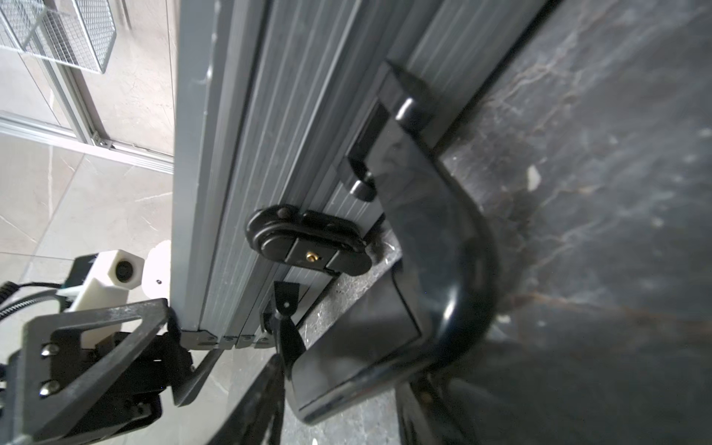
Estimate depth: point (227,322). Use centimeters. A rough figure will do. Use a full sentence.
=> Measured from the camera, point (227,322) is 17 cm away.
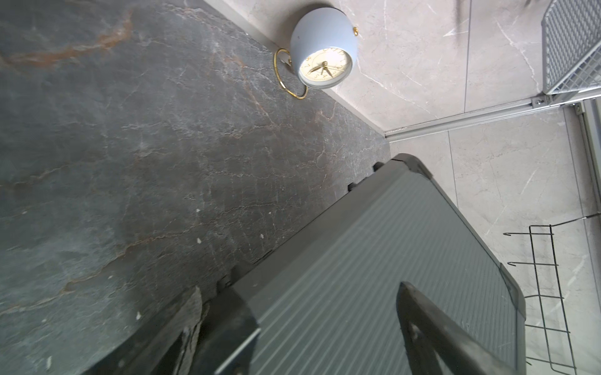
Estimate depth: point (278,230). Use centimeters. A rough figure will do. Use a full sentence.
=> Measured from the camera, point (278,230) is 26 cm away.
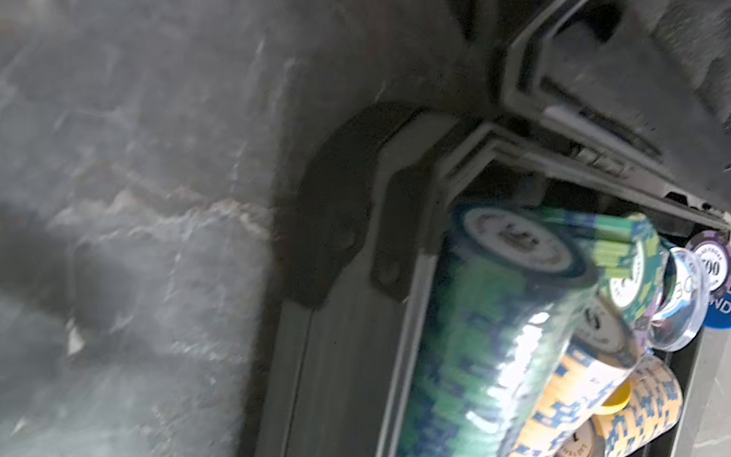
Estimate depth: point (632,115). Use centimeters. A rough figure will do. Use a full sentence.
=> Measured from the camera, point (632,115) is 12 cm away.
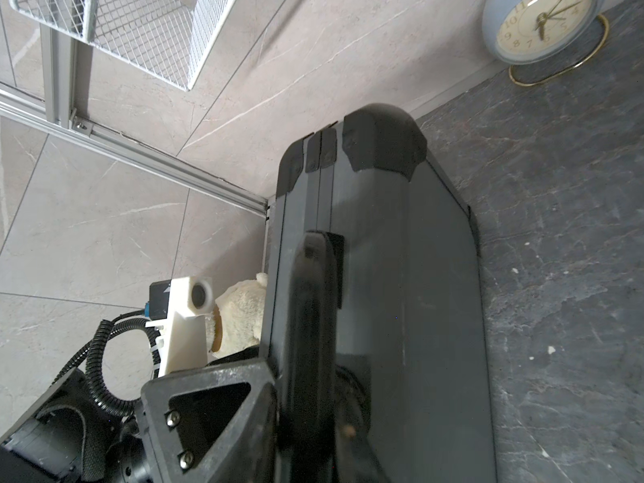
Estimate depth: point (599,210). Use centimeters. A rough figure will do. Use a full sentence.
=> Measured from the camera, point (599,210) is 25 cm away.
